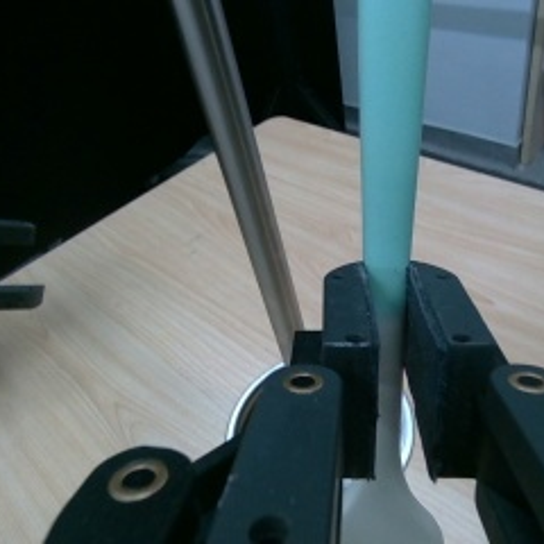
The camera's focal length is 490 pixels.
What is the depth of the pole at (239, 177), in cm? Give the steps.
Actual size ≈ 1.9 cm
Opposite edges: (224, 182), (263, 171)
Size in pixels = √((263 - 224)² + (182 - 171)²) = 41 px
Depth = focal length · actual size / size in pixels = 490 · 1.9 / 41 = 22.7 cm
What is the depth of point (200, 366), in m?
0.451
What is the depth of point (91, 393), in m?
0.443
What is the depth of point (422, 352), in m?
0.088
